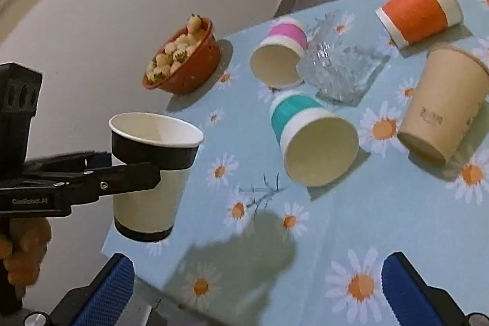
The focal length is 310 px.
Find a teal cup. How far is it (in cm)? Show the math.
Location: (311, 139)
Edge pixels: (286, 173), (327, 109)
Span in pixels = √((327 − 286)² + (173 − 109)²) = 76 px
True span ≈ 6.8 cm
Distance = focal length × true span ÷ span in pixels = 310 × 6.8 ÷ 76 = 27.7 cm
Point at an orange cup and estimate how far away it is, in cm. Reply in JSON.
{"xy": [420, 6], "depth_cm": 27.1}
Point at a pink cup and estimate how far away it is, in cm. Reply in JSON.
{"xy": [280, 52], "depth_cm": 37.6}
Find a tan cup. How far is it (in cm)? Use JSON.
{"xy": [446, 103], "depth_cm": 20.7}
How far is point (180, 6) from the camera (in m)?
0.956
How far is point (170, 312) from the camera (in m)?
0.581
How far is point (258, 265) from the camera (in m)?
0.311
